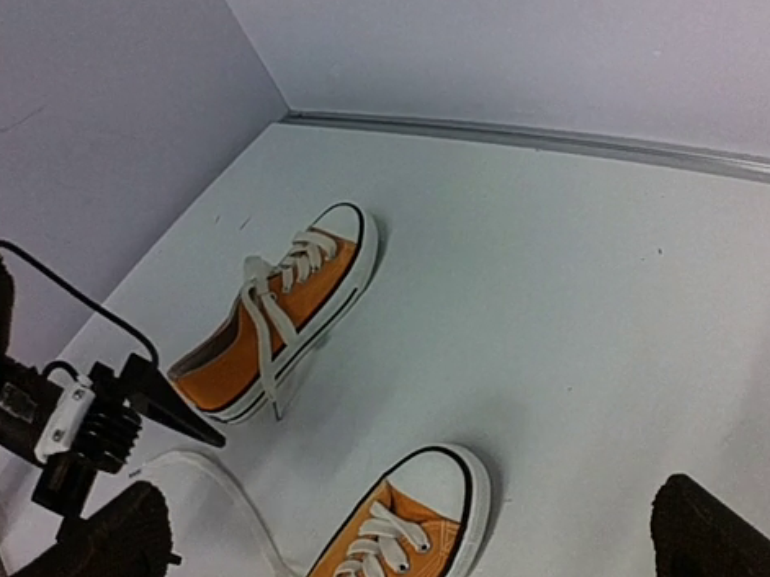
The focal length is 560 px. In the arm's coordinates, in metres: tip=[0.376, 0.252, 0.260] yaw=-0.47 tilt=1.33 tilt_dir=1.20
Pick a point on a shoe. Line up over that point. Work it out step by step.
Shoe: pixel (290, 303)
Where the gripper would land: below the picture
Offset right in the picture ≈ -0.202 m
Offset up in the picture ≈ 0.291 m
Picture right, in the arm's axes = (cos(yaw), sin(yaw)) = (cos(-0.47), sin(-0.47)) = (0.892, -0.453)
Picture up, in the arm's axes = (-sin(yaw), cos(yaw)) = (0.453, 0.892)
Move = offset right * picture right + offset up * picture up = -0.202 * (0.892, -0.453) + 0.291 * (0.453, 0.892) = (-0.048, 0.351) m
Goal = tip + move = (0.376, 0.252) + (-0.048, 0.351) = (0.328, 0.603) m
Distance to move = sqrt((-0.048)^2 + 0.351^2) = 0.354 m
Lined up already (within 0.02 m)? 0.354 >= 0.02, so no
